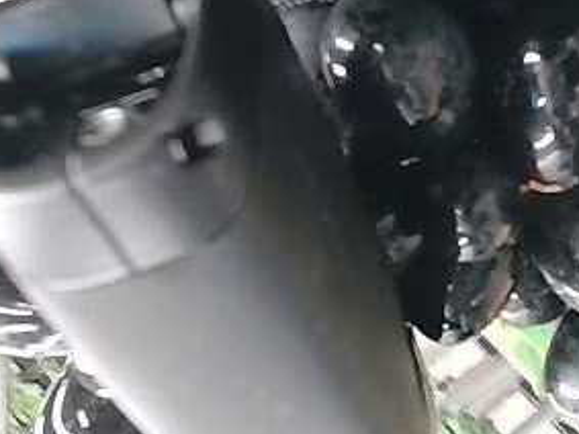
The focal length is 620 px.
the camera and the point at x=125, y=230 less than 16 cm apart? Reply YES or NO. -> YES
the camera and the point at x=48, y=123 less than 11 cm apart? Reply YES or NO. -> YES
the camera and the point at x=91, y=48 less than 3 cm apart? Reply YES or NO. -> NO
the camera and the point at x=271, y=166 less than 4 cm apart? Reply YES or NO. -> NO
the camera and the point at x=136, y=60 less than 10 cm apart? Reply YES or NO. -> YES
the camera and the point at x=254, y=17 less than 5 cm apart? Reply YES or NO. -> NO
